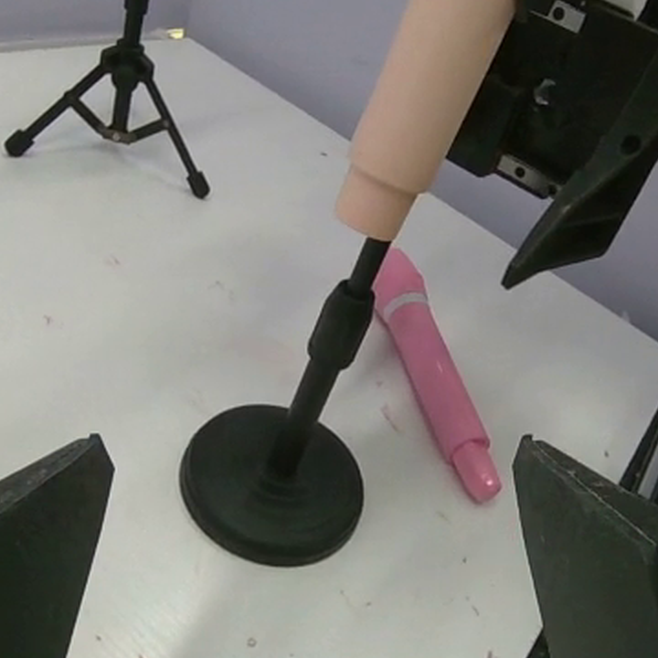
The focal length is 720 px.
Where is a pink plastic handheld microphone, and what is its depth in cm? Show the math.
Location: (403, 304)
Edges: (413, 386), (455, 368)
Size in pixels = √((455 − 413)² + (386 − 368)²) = 46 px
Physical size ≈ 3.3 cm
Depth = focal length × physical size / size in pixels = 720 × 3.3 / 46 = 51.7 cm
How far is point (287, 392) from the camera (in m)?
0.493
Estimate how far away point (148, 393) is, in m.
0.449
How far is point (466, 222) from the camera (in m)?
0.779
